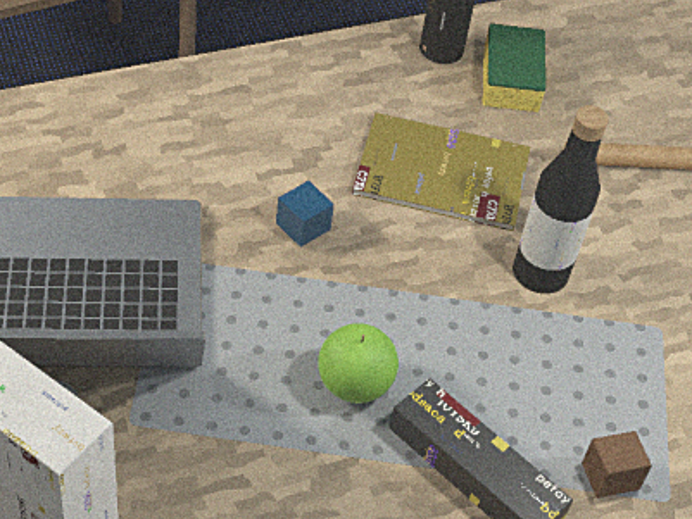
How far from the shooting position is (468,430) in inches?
52.47

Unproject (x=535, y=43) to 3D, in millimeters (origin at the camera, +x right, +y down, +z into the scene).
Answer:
(221, -251, 1678)

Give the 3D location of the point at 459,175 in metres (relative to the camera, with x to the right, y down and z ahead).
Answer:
(0.125, -0.093, 1.576)

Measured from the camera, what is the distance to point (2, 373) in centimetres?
101.8

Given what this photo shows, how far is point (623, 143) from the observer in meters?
1.611

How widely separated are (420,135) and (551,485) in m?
0.471

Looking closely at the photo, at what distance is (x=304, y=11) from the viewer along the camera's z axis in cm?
294.2

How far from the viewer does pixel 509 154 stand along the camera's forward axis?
1.603 m

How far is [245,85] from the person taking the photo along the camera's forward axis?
1645mm

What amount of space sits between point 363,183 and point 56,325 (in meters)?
0.375

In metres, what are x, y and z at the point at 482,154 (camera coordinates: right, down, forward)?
(0.151, -0.117, 1.599)

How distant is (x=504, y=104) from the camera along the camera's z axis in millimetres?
1655

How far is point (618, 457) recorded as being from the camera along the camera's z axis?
1322 mm

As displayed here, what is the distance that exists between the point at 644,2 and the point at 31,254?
842mm

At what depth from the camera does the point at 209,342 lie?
4.635 feet
